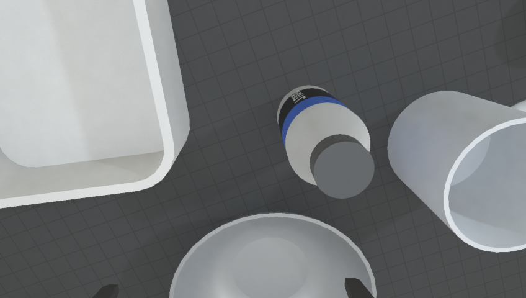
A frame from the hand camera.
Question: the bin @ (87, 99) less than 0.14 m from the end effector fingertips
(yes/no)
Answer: no

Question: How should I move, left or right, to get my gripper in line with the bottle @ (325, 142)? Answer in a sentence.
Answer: To bring the tool in line with the bottle @ (325, 142), nudge it right.

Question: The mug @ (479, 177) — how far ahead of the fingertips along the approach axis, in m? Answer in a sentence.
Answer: The forward offset of the mug @ (479, 177) from the gripper's fingertips along the gripper's pointing direction is 0.152 m.

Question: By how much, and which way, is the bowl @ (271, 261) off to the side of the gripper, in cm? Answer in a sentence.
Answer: The side-to-side move that centers the gripper on the bowl @ (271, 261) is 2.4 cm right.

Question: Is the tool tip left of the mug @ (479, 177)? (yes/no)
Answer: yes

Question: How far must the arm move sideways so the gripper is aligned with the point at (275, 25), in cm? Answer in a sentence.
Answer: The arm's lateral step to align the jaws with the point at (275, 25) is 2.6 cm right.

